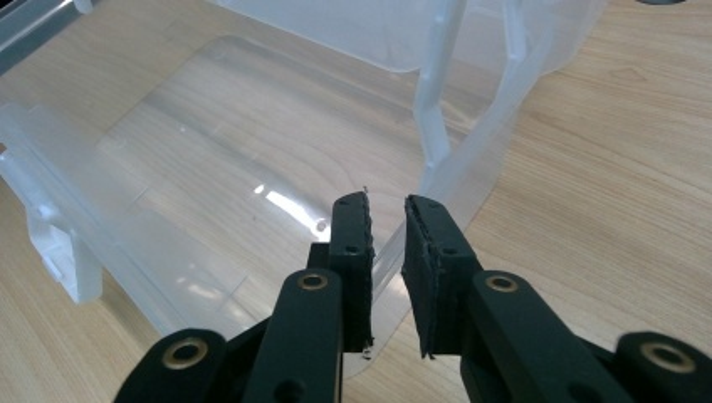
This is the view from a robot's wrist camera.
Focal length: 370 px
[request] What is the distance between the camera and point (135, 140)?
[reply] 31.1 cm
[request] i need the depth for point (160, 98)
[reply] 33.3 cm
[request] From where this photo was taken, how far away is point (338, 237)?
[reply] 8.4 cm
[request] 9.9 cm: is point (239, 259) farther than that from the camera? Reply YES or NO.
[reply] YES
